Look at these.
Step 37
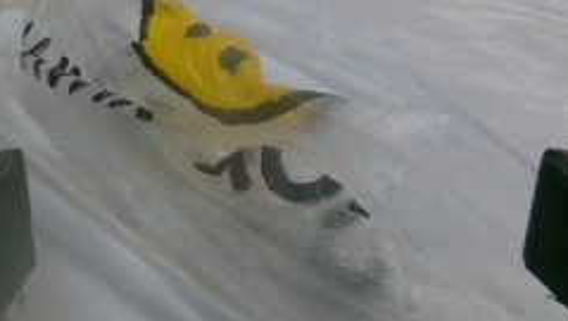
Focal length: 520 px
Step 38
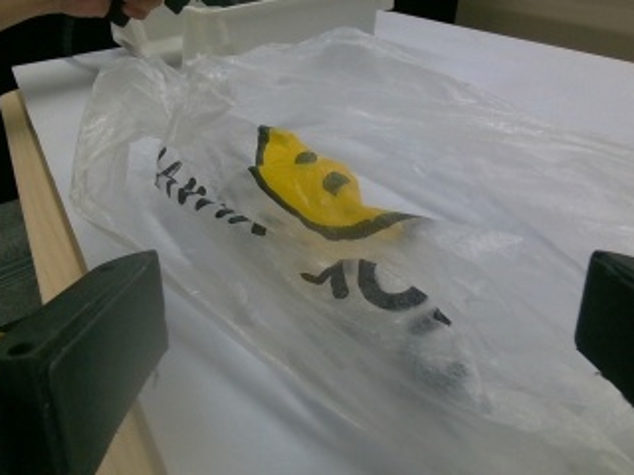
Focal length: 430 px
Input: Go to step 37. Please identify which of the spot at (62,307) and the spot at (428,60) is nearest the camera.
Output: the spot at (62,307)
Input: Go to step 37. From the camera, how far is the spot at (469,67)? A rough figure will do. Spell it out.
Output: eleven inches
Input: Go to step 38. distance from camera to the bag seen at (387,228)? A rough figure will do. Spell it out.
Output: six inches
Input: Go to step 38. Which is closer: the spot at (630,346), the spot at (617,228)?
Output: the spot at (630,346)
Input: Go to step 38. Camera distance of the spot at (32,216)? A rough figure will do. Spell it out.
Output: eleven inches
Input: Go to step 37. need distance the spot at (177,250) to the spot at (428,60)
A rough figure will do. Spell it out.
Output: seven inches
